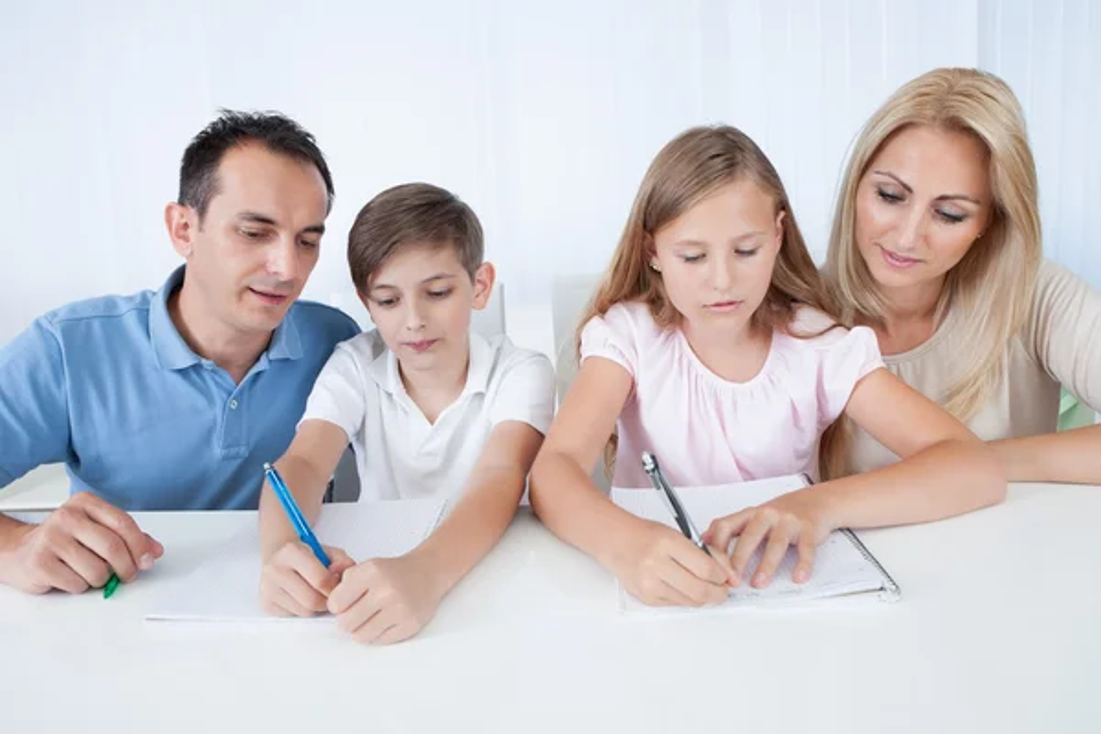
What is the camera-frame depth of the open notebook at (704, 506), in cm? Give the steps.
Opposite edges: (618, 597), (891, 577)
True size parallel to the image plane ~ 26.8 cm
Size in pixels = sqrt((891 - 618)**2 + (597 - 577)**2) = 274 px
Focal length ~ 970 px
Distance from the camera = focal length * true size / size in pixels = 970 * 26.8 / 274 = 94.9 cm
